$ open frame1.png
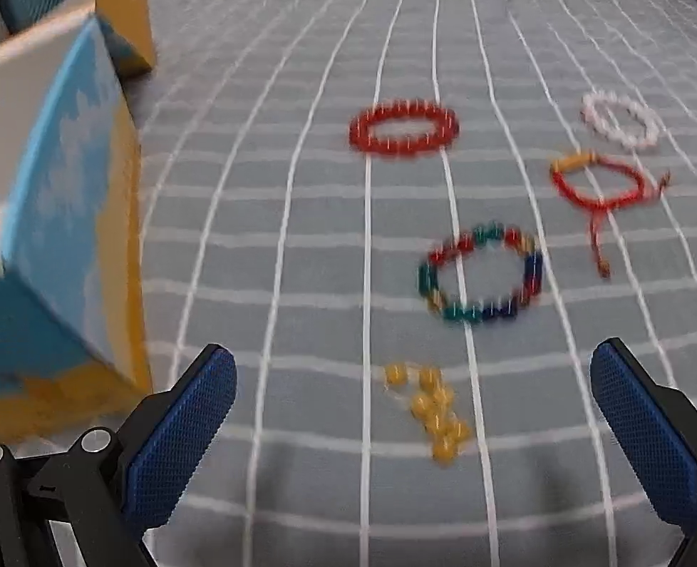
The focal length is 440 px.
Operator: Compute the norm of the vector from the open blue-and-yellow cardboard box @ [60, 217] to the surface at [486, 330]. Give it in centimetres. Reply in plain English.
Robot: Straight line: 20.3 cm.
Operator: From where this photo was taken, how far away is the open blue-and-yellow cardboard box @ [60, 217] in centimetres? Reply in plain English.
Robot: Looks like 15.6 cm.
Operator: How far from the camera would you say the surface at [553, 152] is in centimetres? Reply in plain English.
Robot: Maybe 26.9 cm.
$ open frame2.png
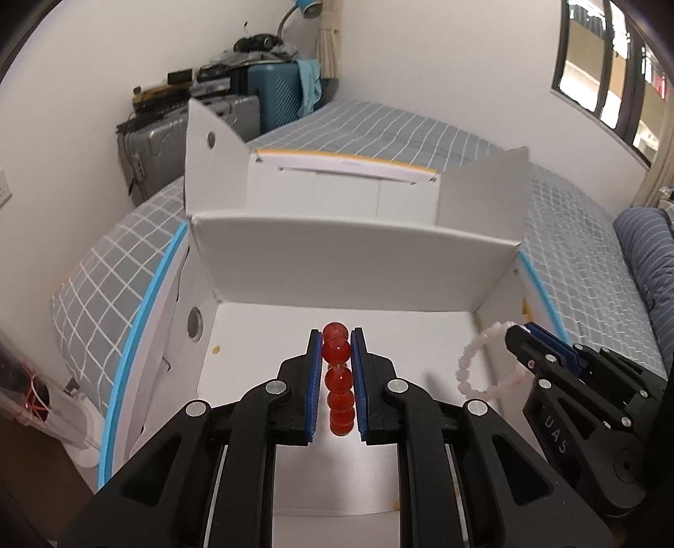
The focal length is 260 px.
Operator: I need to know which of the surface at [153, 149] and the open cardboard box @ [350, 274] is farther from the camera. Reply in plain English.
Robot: Probably the surface at [153, 149].
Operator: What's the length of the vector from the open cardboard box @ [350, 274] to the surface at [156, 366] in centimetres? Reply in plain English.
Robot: Somewhere around 19.3 cm.
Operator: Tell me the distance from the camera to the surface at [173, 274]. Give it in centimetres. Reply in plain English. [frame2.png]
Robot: About 17.4 cm from the camera.
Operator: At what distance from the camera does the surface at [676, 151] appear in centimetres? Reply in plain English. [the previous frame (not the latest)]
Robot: That's 26.2 cm.
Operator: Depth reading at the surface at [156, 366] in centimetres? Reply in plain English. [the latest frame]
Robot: Depth: 14.1 cm.
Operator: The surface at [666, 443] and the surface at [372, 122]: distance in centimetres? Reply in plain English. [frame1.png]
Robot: Just about 29.0 cm.
